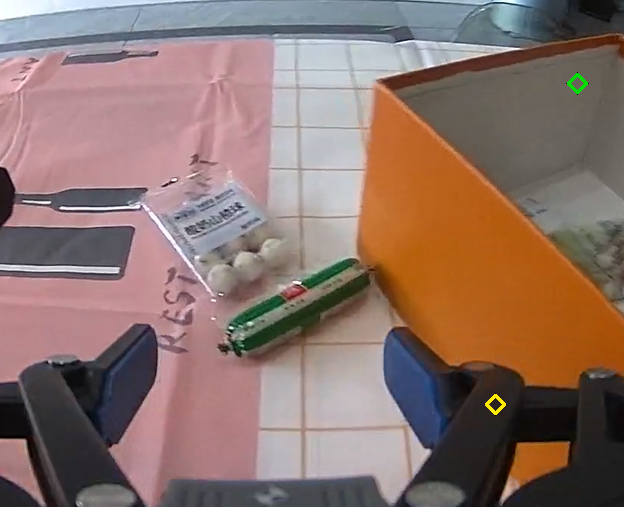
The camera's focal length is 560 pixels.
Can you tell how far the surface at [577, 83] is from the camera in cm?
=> About 33.2 centimeters
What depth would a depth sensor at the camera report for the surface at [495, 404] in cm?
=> About 8.3 centimeters
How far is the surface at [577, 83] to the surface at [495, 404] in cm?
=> About 32.0 centimeters
